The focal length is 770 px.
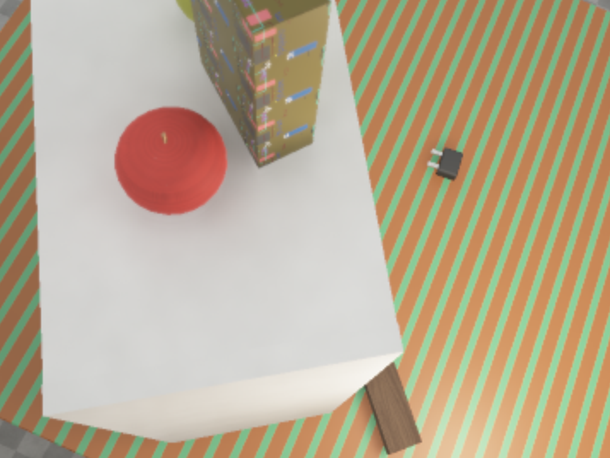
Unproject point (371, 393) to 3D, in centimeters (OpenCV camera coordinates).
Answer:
(9.2, 22.2, 106.2)

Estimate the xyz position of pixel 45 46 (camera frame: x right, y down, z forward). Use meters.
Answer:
(-0.175, -0.124, 0.532)

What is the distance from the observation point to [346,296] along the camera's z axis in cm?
49.1

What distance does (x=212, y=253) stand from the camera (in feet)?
1.627

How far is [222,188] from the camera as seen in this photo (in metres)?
0.508

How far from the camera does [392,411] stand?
1057 mm

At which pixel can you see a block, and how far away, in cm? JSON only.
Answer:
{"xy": [392, 411], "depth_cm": 105.7}

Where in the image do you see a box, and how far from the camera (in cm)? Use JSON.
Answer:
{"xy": [253, 12], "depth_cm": 34.8}

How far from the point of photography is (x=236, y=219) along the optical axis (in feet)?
1.650

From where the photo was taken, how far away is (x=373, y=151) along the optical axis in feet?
3.913

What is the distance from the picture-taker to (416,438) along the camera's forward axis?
1.048 m

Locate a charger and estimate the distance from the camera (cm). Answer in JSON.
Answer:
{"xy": [446, 163], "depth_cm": 116.6}

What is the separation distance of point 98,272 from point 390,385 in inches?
25.68

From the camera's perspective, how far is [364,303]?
49.1 centimetres

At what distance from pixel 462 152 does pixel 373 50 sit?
0.230 metres
